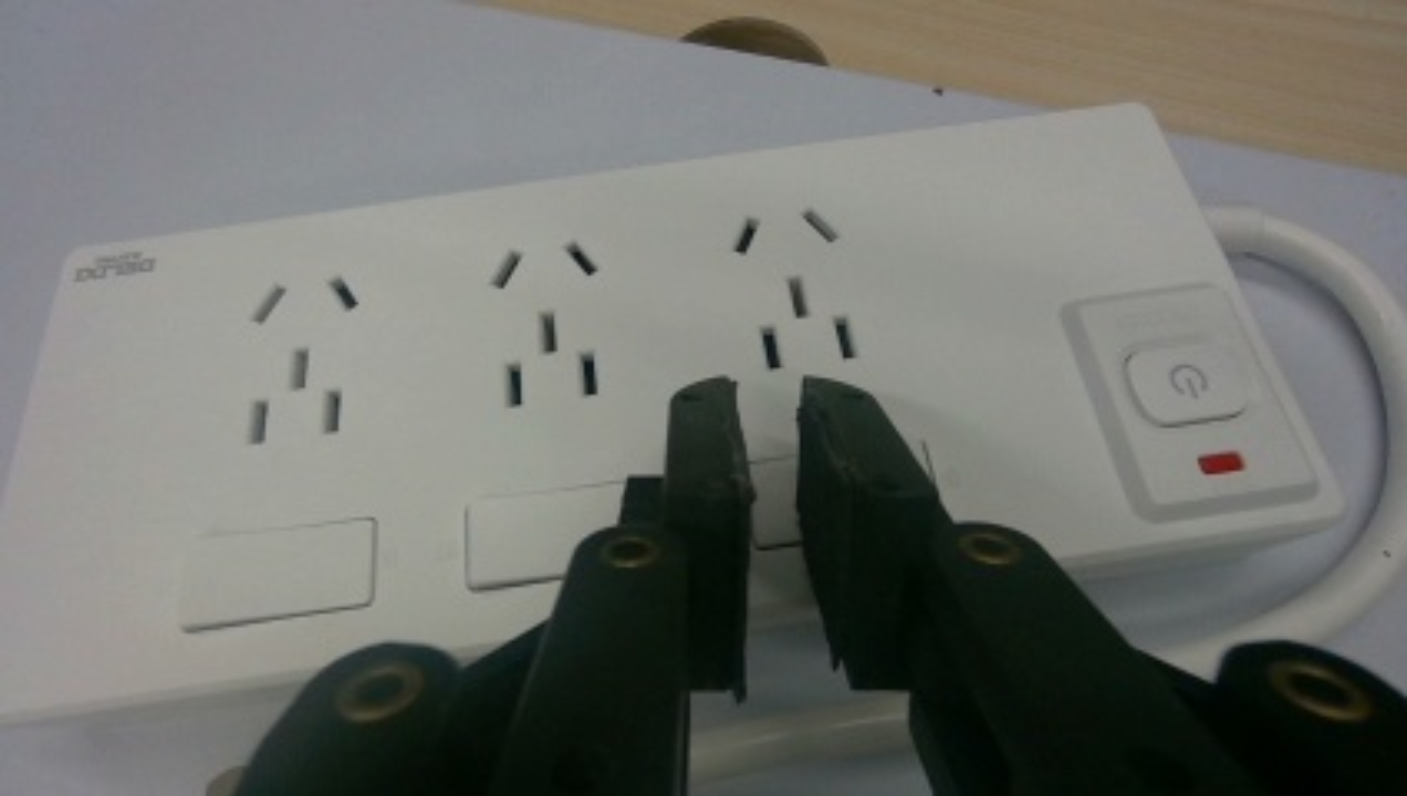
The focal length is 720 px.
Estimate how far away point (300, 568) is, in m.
0.11
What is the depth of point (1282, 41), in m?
0.21
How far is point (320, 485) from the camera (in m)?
0.12
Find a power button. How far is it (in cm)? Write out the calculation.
Pixel: (1189, 383)
Edge pixels: (1132, 392), (1247, 375)
Span in pixels = √((1247 - 1132)² + (392 - 375)²) = 116 px
True span ≈ 1.9 cm
Depth = focal length × true span / span in pixels = 720 × 1.9 / 116 = 11.8 cm
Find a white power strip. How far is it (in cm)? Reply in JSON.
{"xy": [343, 422], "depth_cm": 12.1}
